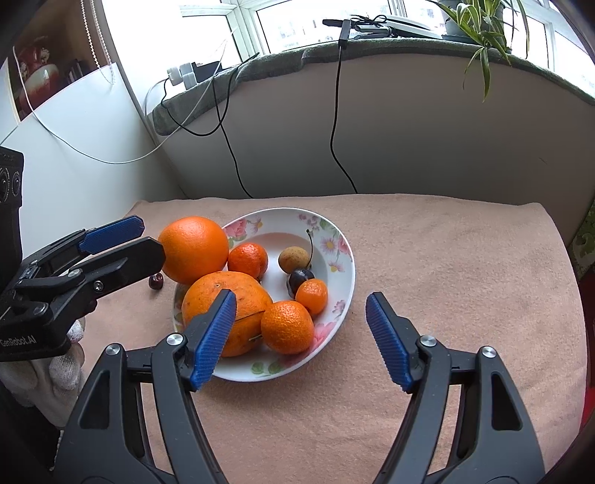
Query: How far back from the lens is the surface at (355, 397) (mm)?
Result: 132 mm
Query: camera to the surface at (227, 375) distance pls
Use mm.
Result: 139 mm
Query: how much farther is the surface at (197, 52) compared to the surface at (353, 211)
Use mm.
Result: 320 mm
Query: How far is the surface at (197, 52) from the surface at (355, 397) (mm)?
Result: 1010 mm
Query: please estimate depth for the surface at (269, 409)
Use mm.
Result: 138 mm
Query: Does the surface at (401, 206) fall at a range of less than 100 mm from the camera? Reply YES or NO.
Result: NO
